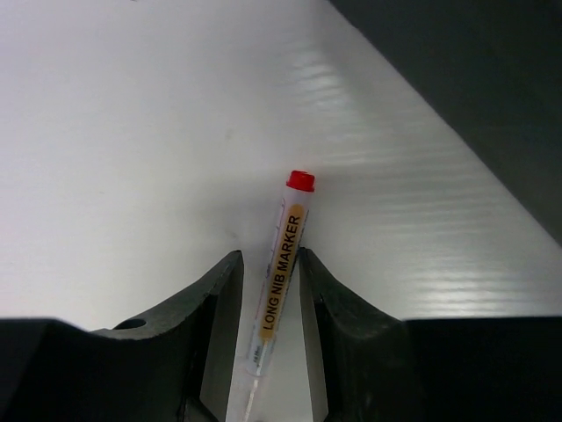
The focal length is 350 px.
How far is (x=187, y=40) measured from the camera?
141 millimetres

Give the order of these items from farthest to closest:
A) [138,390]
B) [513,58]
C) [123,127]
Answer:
[123,127] → [513,58] → [138,390]

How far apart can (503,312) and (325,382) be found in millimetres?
116

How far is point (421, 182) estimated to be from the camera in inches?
5.40

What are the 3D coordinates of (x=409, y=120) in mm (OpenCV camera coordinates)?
(49, -36, 134)

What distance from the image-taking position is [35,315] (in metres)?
0.18

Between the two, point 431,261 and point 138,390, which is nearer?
point 138,390

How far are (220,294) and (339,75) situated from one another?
0.306 ft

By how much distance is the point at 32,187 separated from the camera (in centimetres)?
16.6

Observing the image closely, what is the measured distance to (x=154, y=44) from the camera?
0.471ft

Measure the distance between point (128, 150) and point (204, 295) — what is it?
0.299 feet

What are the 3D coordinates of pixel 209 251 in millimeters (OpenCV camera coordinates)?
(-33, 17, 157)

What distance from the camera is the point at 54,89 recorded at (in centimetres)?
15.4

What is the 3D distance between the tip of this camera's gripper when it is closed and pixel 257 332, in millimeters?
35

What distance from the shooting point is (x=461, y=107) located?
129 mm

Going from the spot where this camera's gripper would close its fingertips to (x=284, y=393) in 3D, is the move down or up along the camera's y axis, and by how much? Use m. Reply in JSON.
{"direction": "down", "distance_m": 0.066}

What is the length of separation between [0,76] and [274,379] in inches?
7.45

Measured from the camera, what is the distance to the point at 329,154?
0.14 metres

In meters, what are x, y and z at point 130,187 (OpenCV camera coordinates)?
(-0.069, -0.012, 0.157)

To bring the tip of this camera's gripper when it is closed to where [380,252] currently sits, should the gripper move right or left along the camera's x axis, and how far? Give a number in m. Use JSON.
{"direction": "right", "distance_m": 0.046}

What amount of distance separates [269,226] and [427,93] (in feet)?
0.27

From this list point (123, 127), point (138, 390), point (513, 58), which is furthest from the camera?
point (123, 127)

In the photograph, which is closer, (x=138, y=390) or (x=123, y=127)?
(x=138, y=390)

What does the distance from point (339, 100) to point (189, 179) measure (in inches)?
2.82

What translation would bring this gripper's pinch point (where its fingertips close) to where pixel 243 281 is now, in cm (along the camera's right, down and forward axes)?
(-1.2, 1.2, 0.8)

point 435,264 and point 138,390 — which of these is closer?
point 138,390

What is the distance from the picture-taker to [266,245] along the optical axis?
0.15 m
